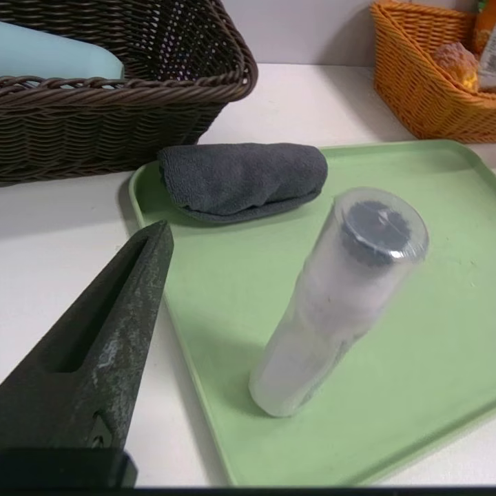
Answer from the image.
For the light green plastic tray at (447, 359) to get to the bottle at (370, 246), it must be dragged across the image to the left.
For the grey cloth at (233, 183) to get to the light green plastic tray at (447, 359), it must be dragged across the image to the right.
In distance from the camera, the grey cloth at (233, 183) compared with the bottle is farther.
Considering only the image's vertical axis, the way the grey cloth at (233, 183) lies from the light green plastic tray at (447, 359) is up.
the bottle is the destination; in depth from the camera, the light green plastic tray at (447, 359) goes closer
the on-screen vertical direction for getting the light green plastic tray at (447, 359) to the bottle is up
